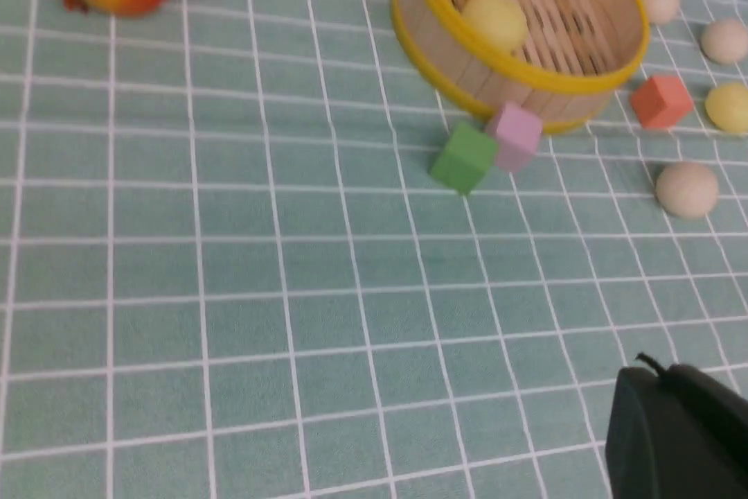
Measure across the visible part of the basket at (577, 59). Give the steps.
True span ≈ 17.7 cm
Edges: (417, 66), (638, 66)
Span in pixels = 638 − 417 = 221 px
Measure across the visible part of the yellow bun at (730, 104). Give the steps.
True span ≈ 5.2 cm
Edges: (721, 85), (745, 132)
Span in pixels = √((745 − 721)² + (132 − 85)²) = 53 px
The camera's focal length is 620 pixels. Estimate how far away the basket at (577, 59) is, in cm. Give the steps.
Distance = focal length × true span / span in pixels = 620 × 17.7 / 221 = 49.7 cm
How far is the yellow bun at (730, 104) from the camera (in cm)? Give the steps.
Distance = focal length × true span / span in pixels = 620 × 5.2 / 53 = 60.8 cm
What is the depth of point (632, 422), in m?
0.10
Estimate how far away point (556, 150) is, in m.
0.52
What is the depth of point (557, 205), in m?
0.49
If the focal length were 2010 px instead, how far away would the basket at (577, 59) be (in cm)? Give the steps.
Distance = focal length × true span / span in pixels = 2010 × 17.7 / 221 = 161.0 cm
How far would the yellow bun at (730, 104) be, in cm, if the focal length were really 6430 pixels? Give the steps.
Distance = focal length × true span / span in pixels = 6430 × 5.2 / 53 = 630.9 cm
